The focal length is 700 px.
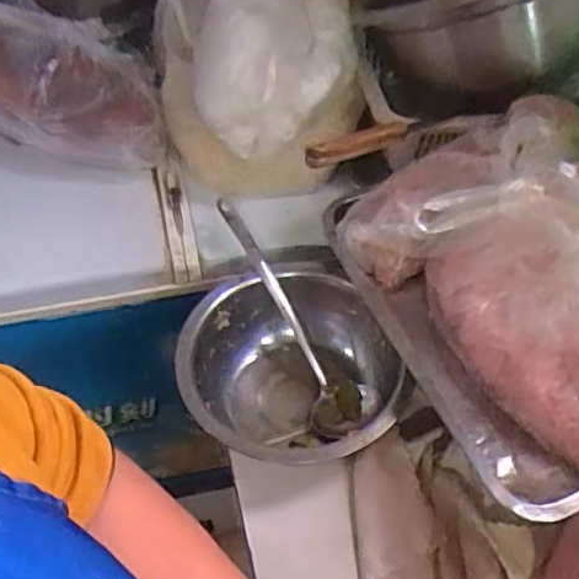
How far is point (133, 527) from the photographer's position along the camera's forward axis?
39.6 centimetres

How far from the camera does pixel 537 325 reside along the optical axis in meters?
0.566

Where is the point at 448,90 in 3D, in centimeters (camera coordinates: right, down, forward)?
(18.2, -22.8, 81.2)

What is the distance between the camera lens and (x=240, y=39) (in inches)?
28.14

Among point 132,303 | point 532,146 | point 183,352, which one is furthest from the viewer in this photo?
point 132,303

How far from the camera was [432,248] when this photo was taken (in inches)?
24.70

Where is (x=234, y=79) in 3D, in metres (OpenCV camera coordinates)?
(-0.056, -0.213, 0.720)

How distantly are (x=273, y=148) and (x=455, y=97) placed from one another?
221 millimetres

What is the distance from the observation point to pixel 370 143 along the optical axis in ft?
2.162

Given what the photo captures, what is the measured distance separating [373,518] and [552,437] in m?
0.176

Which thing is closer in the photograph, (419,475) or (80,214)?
(419,475)

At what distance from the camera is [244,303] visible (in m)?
0.757

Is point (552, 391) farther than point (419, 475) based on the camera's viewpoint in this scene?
No

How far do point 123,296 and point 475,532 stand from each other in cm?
46.1

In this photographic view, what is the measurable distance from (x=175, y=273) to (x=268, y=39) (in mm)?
261

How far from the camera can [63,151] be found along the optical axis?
32.40 inches

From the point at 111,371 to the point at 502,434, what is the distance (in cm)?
53.4

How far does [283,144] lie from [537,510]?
0.445 metres

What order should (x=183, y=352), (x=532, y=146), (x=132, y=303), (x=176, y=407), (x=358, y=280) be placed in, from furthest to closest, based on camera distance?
(x=176, y=407) → (x=132, y=303) → (x=358, y=280) → (x=183, y=352) → (x=532, y=146)

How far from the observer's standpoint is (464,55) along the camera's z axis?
28.63 inches

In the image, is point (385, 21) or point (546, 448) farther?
point (385, 21)

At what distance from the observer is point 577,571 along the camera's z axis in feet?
1.792

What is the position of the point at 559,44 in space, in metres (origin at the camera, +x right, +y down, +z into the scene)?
(0.266, -0.240, 0.697)
